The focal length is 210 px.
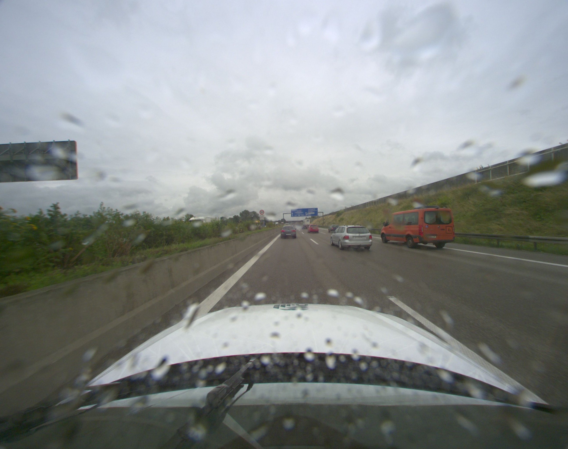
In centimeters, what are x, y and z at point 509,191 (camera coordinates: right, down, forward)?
(2142, -306, 2057)

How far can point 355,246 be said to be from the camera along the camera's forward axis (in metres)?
10.6

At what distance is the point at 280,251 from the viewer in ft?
38.9

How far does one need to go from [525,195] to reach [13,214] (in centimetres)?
2933

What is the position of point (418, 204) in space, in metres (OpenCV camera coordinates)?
(21.91, -3.08, 35.61)

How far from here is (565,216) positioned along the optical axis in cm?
1418

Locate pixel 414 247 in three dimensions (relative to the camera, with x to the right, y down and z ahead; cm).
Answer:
(779, 147, 1309)

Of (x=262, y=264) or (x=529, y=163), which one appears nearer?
(x=262, y=264)

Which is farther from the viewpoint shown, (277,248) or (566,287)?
(277,248)

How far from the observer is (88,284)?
2.52 meters

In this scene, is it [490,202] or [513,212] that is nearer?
[513,212]

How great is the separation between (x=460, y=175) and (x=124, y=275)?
4072cm

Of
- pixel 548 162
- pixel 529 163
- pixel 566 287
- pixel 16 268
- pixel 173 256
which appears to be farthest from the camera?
pixel 529 163

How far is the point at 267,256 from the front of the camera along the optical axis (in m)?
10.1

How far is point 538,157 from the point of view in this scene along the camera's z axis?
21.6 metres

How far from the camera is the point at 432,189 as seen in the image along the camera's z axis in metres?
37.9

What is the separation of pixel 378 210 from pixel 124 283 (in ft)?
185

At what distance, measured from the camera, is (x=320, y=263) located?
8.16 m

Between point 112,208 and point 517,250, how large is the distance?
701 inches

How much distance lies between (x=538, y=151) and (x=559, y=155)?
198 cm

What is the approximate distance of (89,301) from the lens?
98.8 inches

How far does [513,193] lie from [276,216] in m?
26.9

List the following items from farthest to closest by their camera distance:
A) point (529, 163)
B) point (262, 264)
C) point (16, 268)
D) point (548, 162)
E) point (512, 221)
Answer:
point (529, 163) → point (548, 162) → point (512, 221) → point (262, 264) → point (16, 268)
